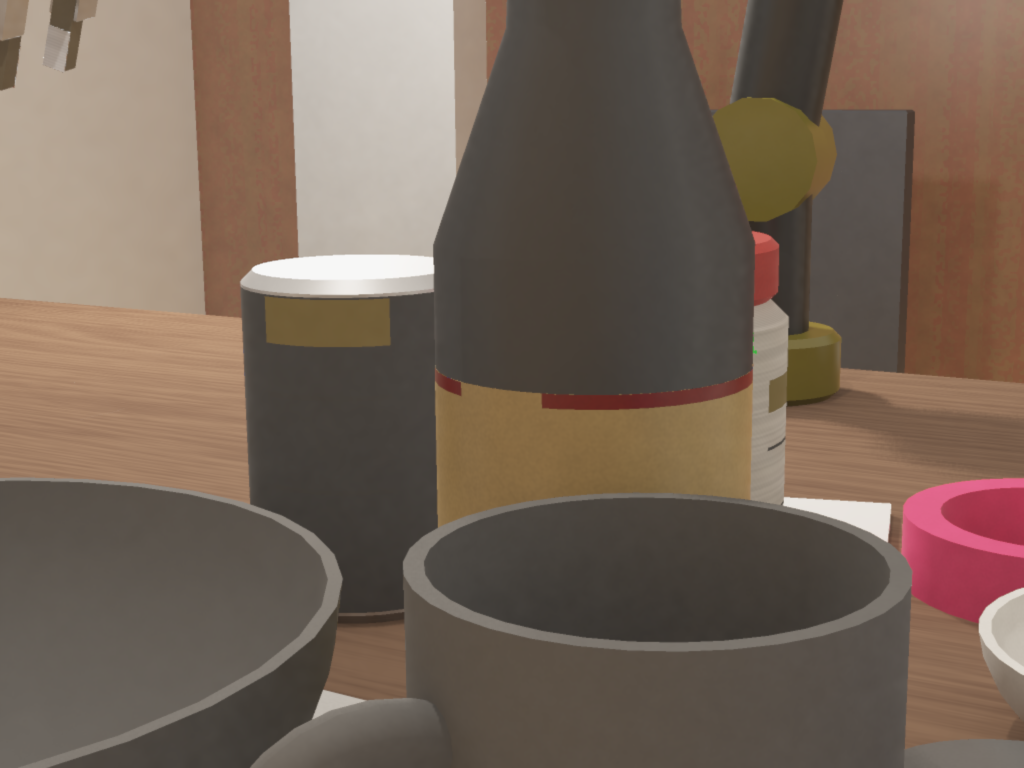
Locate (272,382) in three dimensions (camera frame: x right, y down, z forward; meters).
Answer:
(-0.074, 0.000, 0.479)

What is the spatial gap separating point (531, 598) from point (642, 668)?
67 mm

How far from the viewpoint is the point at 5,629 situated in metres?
0.392

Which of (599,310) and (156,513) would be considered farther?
(156,513)

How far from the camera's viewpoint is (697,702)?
0.619ft

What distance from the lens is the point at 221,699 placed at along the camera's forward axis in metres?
0.256

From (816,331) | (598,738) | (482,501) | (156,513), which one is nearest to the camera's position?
(598,738)

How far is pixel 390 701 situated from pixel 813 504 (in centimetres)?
41.9

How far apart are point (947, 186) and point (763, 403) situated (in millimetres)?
3401

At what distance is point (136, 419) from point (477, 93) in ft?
3.224

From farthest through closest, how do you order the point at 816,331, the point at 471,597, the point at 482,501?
the point at 816,331 → the point at 482,501 → the point at 471,597

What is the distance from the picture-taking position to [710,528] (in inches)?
10.00

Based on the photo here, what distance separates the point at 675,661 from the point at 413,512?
300 mm

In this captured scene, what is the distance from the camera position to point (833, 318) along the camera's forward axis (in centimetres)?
291.5

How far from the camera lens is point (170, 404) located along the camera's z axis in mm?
821

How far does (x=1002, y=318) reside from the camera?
360.8cm

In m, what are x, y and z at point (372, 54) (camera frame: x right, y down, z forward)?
(-0.154, -0.363, 1.695)

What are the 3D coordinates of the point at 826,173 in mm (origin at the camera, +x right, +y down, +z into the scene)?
(166, -111, 815)

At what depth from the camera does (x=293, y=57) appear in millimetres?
1747

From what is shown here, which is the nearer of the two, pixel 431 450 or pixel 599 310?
pixel 599 310

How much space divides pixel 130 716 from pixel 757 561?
18.5 cm

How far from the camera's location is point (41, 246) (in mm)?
3761

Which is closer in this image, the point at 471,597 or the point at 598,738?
the point at 598,738
